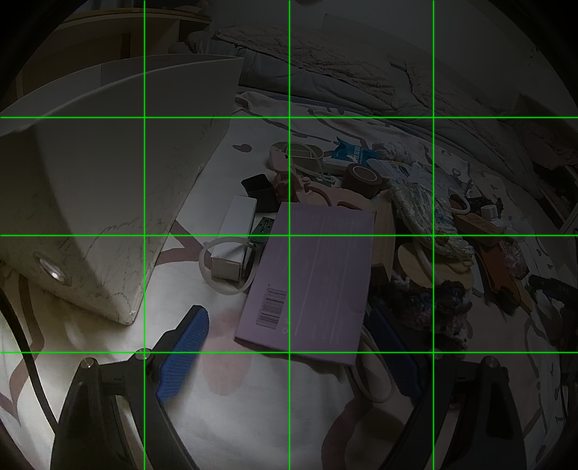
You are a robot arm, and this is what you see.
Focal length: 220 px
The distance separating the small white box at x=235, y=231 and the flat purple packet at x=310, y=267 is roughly 0.053 m.
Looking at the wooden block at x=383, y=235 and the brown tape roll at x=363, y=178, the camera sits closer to the wooden block.
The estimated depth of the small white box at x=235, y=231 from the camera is 0.139 m.
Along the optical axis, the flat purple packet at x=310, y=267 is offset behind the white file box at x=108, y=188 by 0.063 m.
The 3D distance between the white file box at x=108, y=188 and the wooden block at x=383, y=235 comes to 0.156 m.
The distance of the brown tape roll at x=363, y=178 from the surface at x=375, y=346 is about 0.167 m.
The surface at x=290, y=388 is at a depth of 0.097 m.
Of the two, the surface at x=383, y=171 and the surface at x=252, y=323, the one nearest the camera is the surface at x=252, y=323.
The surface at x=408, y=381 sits 0.064 m from the camera.
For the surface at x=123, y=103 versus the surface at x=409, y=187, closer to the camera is the surface at x=123, y=103.
